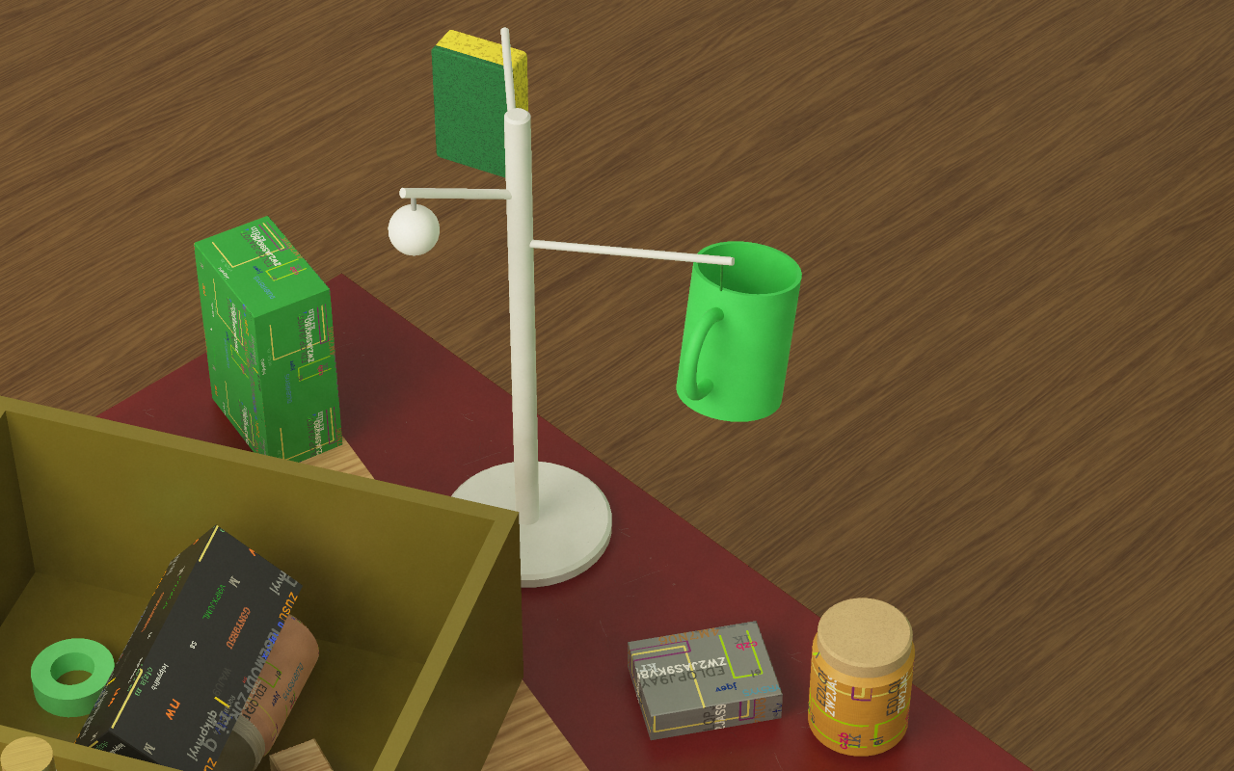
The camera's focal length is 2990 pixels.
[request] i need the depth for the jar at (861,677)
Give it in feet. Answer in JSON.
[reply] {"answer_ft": 6.8}
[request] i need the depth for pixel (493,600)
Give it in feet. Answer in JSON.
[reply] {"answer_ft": 6.8}
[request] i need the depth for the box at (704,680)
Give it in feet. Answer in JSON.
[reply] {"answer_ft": 7.1}
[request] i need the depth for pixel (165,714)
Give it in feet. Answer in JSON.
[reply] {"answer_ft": 6.5}
